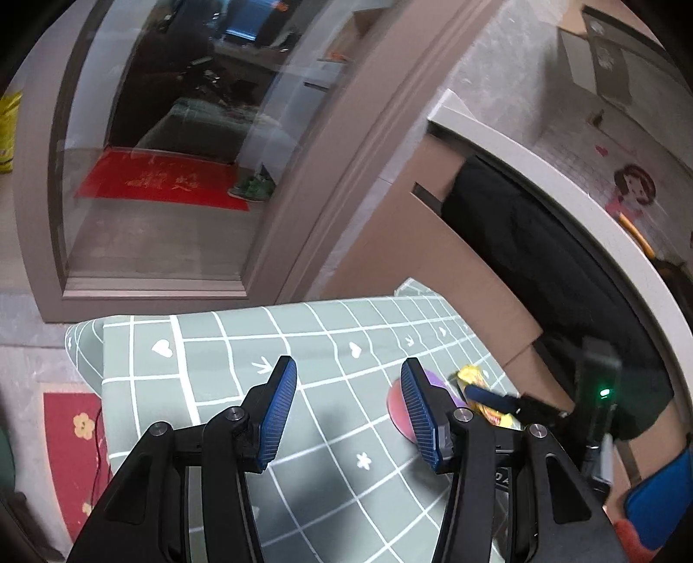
How far off is the spot at (x=241, y=294) from whoever took this picture in mm? Return JSON.
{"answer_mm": 766}
Who is nearer to the camera, the spot at (x=486, y=300) or the spot at (x=519, y=263)? Return JSON.
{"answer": "spot at (x=519, y=263)"}
Along the viewing direction, how far away is the spot at (x=402, y=289) in mm? Return JSON.
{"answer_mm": 551}
how about the spot at (x=241, y=363), is it farther than 82 millimeters from the camera
Return JSON.
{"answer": true}
Compute the depth of the spot at (x=238, y=270) in camera coordinates. Answer in mm. Return JSON.
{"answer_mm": 831}
